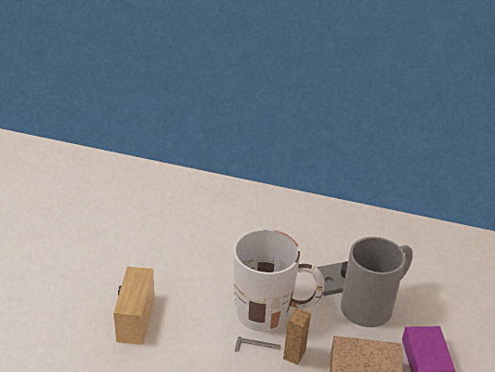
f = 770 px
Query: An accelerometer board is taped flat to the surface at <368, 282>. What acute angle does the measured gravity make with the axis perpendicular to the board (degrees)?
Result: ~90 degrees.
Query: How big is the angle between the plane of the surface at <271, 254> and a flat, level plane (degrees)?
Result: ~87 degrees.
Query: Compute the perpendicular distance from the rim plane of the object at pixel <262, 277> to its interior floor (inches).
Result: ~4.0 inches.
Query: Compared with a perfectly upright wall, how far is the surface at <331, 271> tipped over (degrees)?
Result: ~90 degrees.
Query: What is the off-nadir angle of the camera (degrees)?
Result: ~53 degrees.
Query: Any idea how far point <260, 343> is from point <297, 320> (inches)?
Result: ~3.0 inches.
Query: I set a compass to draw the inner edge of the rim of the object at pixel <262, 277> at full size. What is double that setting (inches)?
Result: ~2.9 inches.
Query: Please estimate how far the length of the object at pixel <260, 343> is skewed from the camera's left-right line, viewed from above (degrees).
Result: ~11 degrees.
